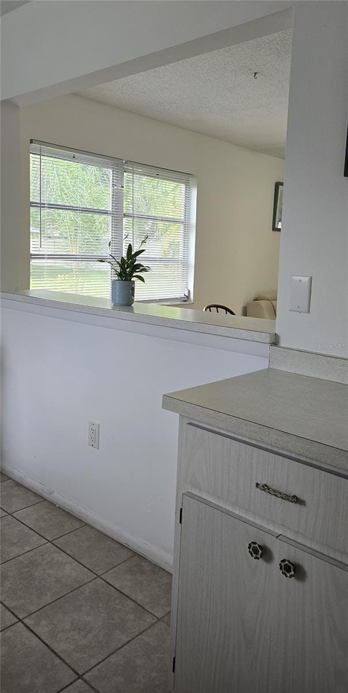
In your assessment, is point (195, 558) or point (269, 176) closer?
point (195, 558)

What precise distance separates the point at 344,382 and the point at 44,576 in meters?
1.33

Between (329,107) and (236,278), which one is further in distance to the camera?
(236,278)

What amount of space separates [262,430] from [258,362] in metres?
0.65

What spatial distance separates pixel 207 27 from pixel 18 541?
2059 mm

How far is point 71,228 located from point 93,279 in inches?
18.7

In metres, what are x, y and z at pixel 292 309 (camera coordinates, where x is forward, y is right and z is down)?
(1.70, 0.36, -0.11)

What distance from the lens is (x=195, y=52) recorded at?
1.96 m

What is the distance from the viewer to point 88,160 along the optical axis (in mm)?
4406

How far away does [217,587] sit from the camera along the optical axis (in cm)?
130

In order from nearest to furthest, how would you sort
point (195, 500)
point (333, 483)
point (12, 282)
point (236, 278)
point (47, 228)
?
point (333, 483) → point (195, 500) → point (12, 282) → point (47, 228) → point (236, 278)

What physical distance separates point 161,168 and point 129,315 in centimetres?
319

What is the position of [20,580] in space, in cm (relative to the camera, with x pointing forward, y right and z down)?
(205, -57, 86)

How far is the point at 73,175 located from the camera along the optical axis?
4.30m

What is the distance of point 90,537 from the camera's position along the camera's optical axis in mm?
2381

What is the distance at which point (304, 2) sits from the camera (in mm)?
1556

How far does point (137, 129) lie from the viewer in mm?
4723

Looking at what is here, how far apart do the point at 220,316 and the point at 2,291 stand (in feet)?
4.39

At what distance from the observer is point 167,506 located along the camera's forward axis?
2137 millimetres

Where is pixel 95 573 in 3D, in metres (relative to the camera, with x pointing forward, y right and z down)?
(2.11, -0.30, 0.86)

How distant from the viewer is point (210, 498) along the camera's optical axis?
1307 mm

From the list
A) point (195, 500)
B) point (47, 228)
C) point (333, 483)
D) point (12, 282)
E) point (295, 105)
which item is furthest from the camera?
point (47, 228)

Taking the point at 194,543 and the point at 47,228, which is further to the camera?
the point at 47,228
